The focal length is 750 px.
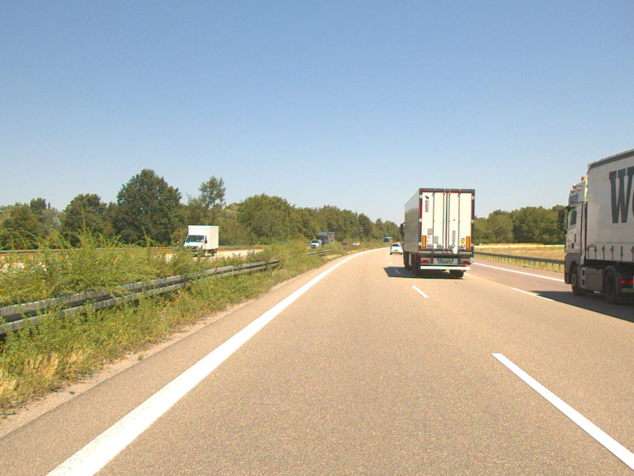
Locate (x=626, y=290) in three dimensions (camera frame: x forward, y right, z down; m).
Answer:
(20.09, 8.55, 1.39)

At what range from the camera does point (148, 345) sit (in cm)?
1115

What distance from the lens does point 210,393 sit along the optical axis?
7587 mm

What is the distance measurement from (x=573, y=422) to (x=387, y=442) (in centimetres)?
174

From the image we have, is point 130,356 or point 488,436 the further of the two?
point 130,356

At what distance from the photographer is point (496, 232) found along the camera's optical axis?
109ft

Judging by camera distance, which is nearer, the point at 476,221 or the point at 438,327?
the point at 438,327

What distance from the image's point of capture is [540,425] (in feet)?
20.5

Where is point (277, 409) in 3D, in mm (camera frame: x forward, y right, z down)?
(6984, -362, 1522)

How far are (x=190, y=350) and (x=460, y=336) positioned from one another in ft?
14.7

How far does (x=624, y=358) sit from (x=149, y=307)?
7773 millimetres

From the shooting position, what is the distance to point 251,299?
20.2 m

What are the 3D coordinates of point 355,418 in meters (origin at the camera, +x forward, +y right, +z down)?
(6.55, 0.34, 1.51)

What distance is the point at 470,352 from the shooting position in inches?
416

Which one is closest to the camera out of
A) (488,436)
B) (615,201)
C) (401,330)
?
(488,436)

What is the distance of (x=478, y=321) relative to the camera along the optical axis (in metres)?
14.8

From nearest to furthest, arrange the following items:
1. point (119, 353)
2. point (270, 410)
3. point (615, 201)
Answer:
point (270, 410)
point (119, 353)
point (615, 201)

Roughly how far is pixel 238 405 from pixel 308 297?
14.1 metres

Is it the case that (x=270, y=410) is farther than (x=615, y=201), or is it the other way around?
(x=615, y=201)

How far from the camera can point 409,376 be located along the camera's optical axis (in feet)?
28.2

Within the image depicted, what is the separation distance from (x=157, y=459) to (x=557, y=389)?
4.46 metres

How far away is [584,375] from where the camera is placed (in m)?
8.68

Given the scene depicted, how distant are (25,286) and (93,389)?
9.04 feet
